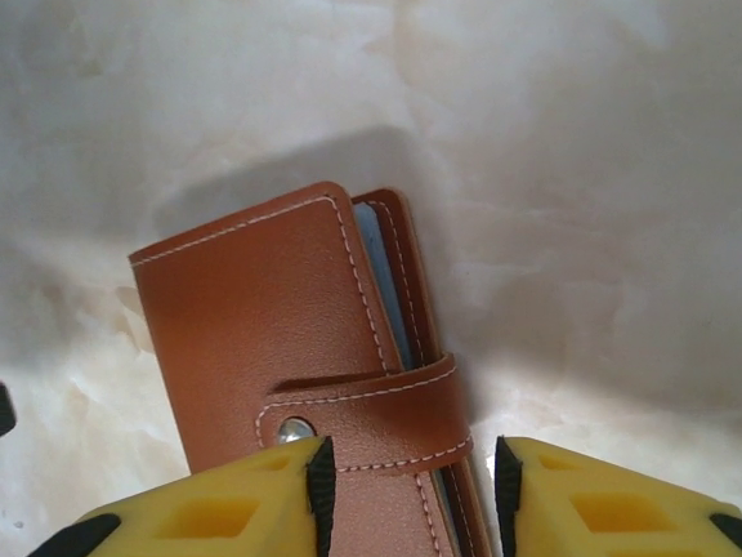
claw tip to the holder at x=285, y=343 distance (meters) = 0.040
